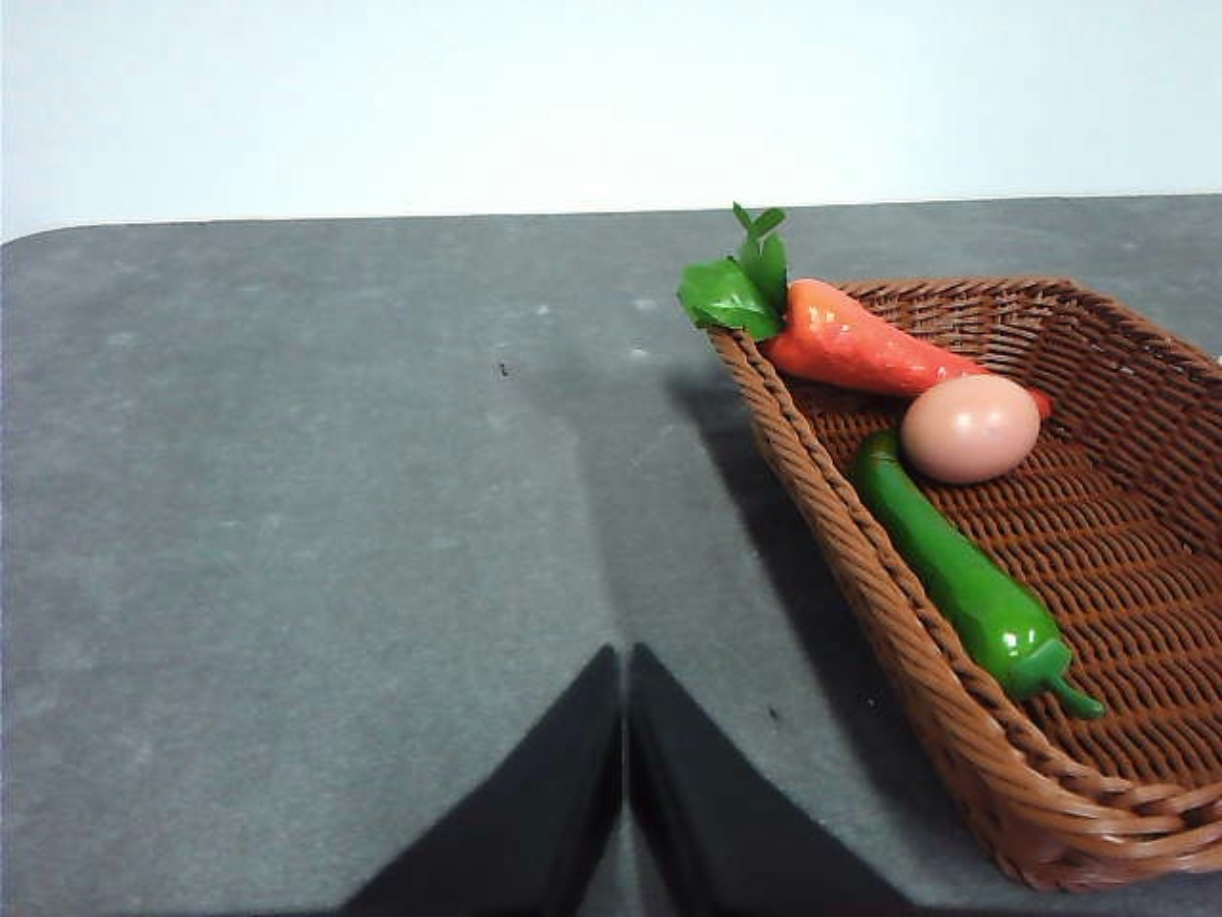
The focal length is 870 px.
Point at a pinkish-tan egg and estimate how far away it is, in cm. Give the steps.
Location: (969, 428)
Endpoints: (902, 428), (1039, 428)
Size in pixels = 1039 − 902 = 137 px
True size ≈ 5.4 cm
Distance from the camera = focal length × true size ÷ size in pixels = 870 × 5.4 ÷ 137 = 34.3 cm
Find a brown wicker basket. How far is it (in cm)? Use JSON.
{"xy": [1104, 520], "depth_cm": 35.0}
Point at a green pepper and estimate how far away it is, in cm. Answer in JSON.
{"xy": [1003, 621], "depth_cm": 25.5}
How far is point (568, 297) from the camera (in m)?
0.570
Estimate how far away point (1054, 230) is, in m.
0.707
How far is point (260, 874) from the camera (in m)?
0.228
